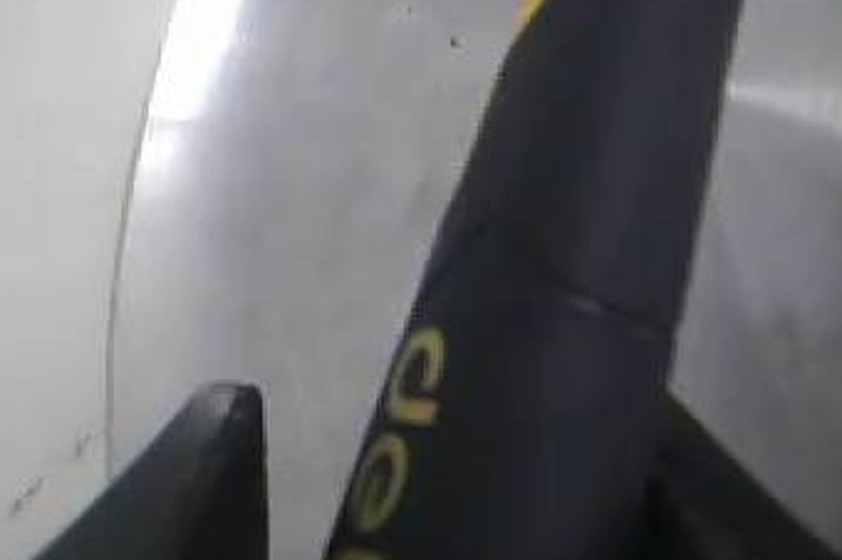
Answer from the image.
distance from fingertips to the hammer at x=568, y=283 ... 1.5 in
